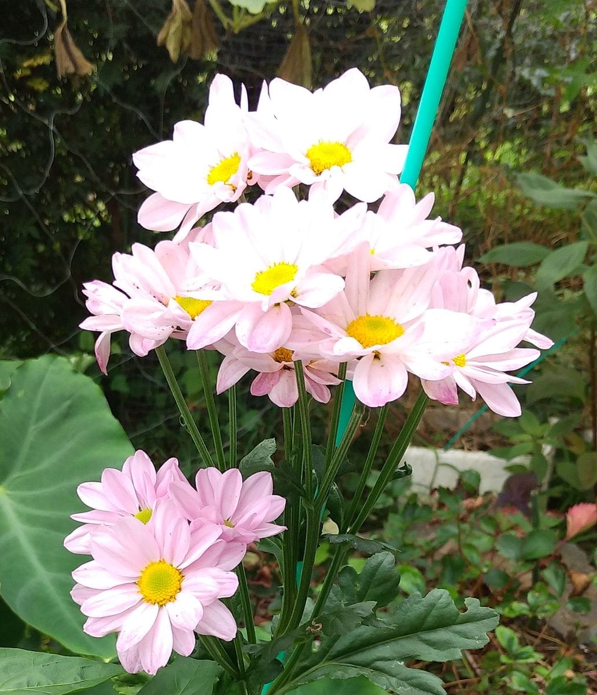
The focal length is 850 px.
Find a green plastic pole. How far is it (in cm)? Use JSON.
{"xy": [417, 146], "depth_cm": 37.3}
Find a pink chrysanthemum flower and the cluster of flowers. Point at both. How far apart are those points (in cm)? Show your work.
Pink chrysanthemum flower: at (389, 330), depth ≈ 28.5 cm
Cluster of flowers: at (310, 256), depth ≈ 27.8 cm
Gap in the image plane ≈ 3.6 cm
Depth gap = 28.5 − 27.8 = 0.7 cm
Distance = √(gap in the image plane² + depth gap²) = √(3.6² + 0.7²) = 3.7 cm
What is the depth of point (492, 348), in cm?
29.5
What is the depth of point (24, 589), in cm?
50.3
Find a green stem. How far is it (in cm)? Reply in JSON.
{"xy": [393, 459], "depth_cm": 33.3}
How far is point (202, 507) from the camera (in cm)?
31.1
